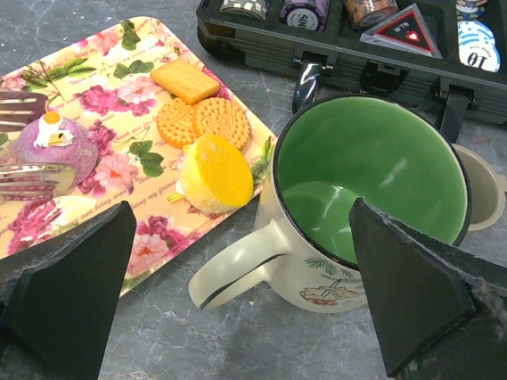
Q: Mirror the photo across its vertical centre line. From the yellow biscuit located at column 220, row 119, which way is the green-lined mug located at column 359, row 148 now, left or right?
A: Left.
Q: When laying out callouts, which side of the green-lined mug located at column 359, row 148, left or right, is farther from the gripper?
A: Right.
